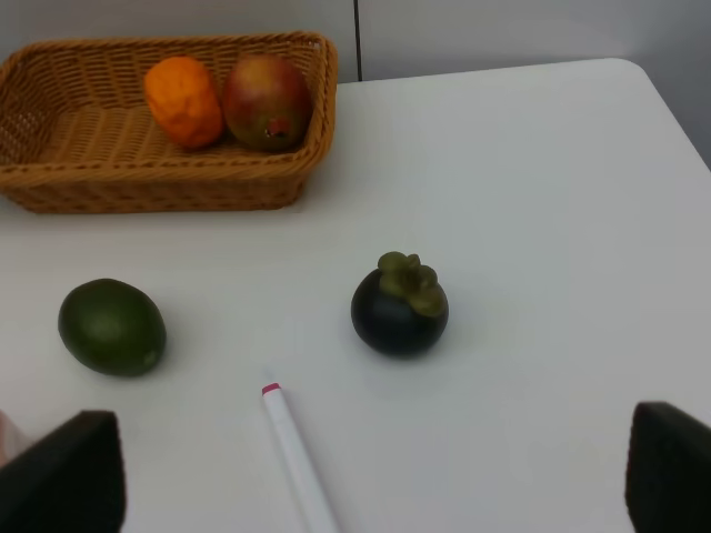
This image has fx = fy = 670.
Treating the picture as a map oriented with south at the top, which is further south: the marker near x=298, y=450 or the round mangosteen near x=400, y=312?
the round mangosteen
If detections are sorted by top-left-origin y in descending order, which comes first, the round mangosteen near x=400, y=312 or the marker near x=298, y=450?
the marker
